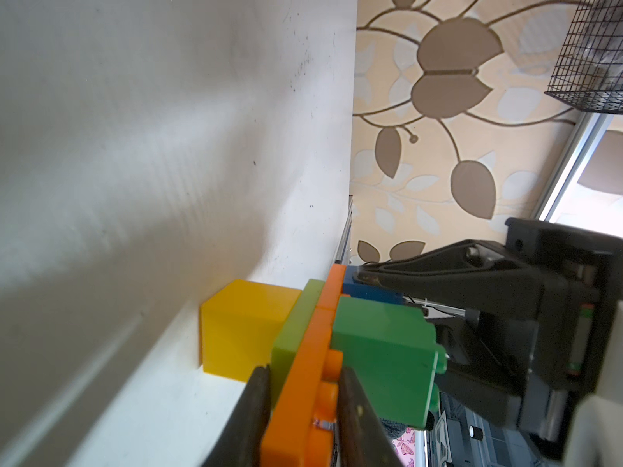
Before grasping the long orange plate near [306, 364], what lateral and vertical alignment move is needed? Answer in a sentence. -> Shift it 0.1 cm to the right and 1.8 cm up.
